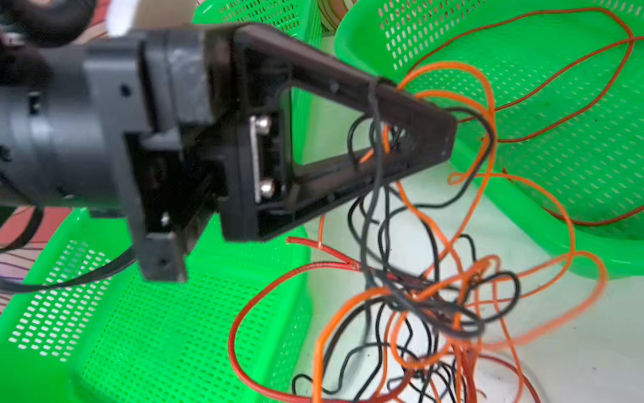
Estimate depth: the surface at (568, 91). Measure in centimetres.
Somewhere near 36.7 cm.
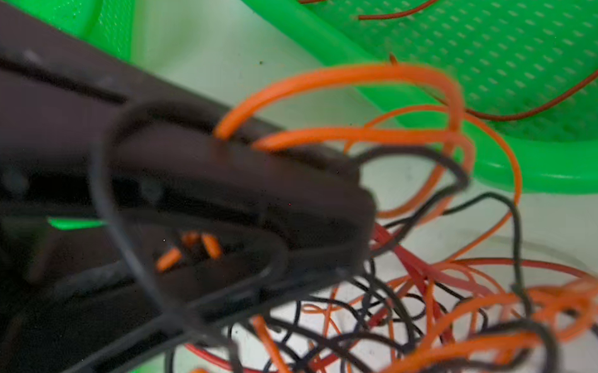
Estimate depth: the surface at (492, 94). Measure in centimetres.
Somewhere near 28.5 cm.
